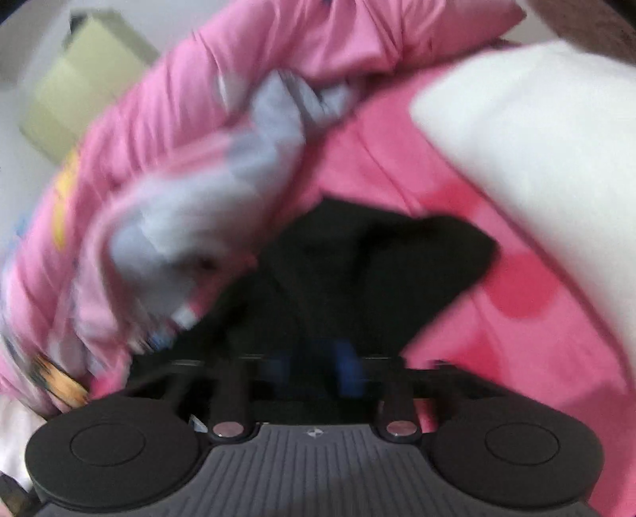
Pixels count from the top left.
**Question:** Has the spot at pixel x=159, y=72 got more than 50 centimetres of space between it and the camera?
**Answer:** no

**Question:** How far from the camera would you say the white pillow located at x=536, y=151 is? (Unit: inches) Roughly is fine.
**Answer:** 4 inches

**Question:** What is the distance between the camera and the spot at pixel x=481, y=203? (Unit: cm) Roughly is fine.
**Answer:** 17 centimetres

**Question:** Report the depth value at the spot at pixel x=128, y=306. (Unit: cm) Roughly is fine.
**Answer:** 33 centimetres

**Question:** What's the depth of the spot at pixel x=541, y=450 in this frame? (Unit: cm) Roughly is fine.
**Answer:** 4 centimetres

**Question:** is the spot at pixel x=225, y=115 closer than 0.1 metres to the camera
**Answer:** no

